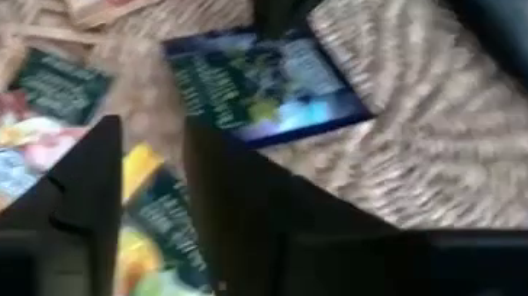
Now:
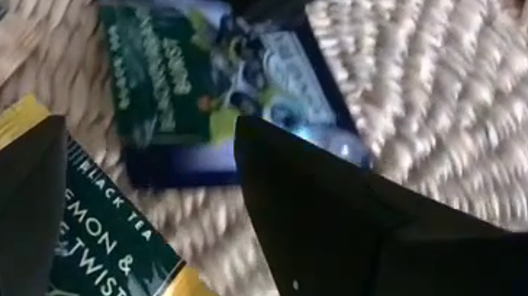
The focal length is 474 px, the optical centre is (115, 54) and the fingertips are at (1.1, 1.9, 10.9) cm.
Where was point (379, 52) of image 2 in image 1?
[375, 33]
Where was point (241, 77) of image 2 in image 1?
[270, 78]
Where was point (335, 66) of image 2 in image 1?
[339, 52]
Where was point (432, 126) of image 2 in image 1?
[428, 75]
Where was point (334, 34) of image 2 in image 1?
[336, 29]
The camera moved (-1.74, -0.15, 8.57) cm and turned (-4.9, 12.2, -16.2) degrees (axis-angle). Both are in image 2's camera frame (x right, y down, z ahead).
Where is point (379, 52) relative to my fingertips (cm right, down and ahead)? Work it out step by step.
Match in image 1: (375, 33)
Lens distortion: small
With the camera's turn undone = (375, 33) rotated by (4.9, -12.2, 16.2) degrees = (259, 50)
Disparity in x = 259 - 379 = -120 px
Pixels from centre = 259 - 115 = 144 px
Depth = (focal length * move right - pixels from centre * move ahead) / disparity = (474 * (-1.74) - 144 * 8.57) / (-120) = (-824.76 - 1234.08) / (-120) = -2058.84 / (-120) = 17.2 cm
Right of the camera = (x - centre x) * depth / focal length = (379 - 115) * 17.2 / 474 = 9.6 cm
Down from the camera = (y - centre y) * depth / focal length = (52 - 54) * 17.2 / 474 = -0.1 cm
Offset = (right, down, depth) - fingertips = (9.6, -0.1, 17.2) - (1.1, 1.9, 10.9) = (8.5, -2.0, 6.3) cm
Between the fingers? no
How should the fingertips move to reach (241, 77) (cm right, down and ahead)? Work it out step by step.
Match in image 1: (270, 78)
Lens distortion: small
With the camera's turn undone = (270, 78) rotated by (4.9, -12.2, 16.2) degrees = (158, 64)
Disparity in x = 158 - 241 = -83 px
Pixels from centre = 158 - 115 = 43 px
Depth = (focal length * move right - pixels from centre * move ahead) / disparity = (474 * (-1.74) - 43 * 8.57) / (-83) = (-824.76 - 368.51) / (-83) = -1193.27 / (-83) = 14.4 cm
Right of the camera = (x - centre x) * depth / focal length = (241 - 115) * 14.4 / 474 = 3.8 cm
Down from the camera = (y - centre y) * depth / focal length = (77 - 54) * 14.4 / 474 = 0.7 cm
Offset = (right, down, depth) - fingertips = (3.8, 0.7, 14.4) - (1.1, 1.9, 10.9) = (2.7, -1.2, 3.5) cm
Between the fingers? no
